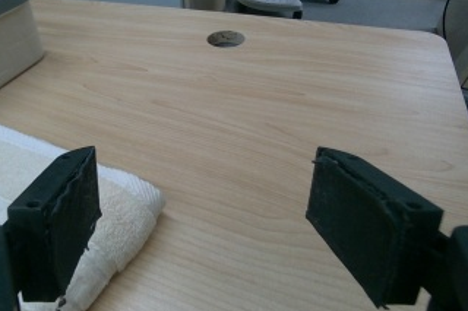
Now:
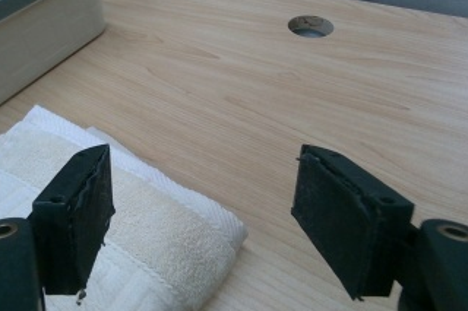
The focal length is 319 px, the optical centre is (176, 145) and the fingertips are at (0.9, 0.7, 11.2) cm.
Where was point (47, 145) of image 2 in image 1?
out of view
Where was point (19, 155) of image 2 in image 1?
out of view
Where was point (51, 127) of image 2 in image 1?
out of view
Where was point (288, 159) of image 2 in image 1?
[206, 143]
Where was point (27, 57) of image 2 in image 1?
out of view
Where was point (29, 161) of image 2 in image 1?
out of view
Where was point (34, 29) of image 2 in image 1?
out of view
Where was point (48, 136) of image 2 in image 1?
out of view
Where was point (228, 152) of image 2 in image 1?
[154, 143]
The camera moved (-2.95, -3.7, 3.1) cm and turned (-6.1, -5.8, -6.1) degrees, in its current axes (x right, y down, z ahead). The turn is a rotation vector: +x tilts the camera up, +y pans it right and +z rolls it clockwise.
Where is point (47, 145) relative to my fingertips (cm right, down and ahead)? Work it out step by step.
Same point in image 1: out of view, so can't triangulate
Depth by eye ≈ 20.7 cm
Right of the camera = (x − centre x) × depth ÷ focal length = (47 − 176) × 20.7 ÷ 319 = -8.4 cm
Down from the camera = (y − centre y) × depth ÷ focal length = (145 − 145) × 20.7 ÷ 319 = 0.0 cm
Offset = (right, down, depth) − fingertips = (-8.4, 0.0, 20.7) − (0.9, 0.7, 11.2) = (-9.3, -0.7, 9.5) cm
Between the fingers? no
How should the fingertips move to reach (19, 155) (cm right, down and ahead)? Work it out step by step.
Same point in image 1: out of view, so can't triangulate
Depth by eye ≈ 20.9 cm
Right of the camera = (x − centre x) × depth ÷ focal length = (19 − 176) × 20.9 ÷ 319 = -10.3 cm
Down from the camera = (y − centre y) × depth ÷ focal length = (155 − 145) × 20.9 ÷ 319 = 0.7 cm
Offset = (right, down, depth) − fingertips = (-10.3, 0.7, 20.9) − (0.9, 0.7, 11.2) = (-11.2, 0.0, 9.7) cm
Between the fingers? no
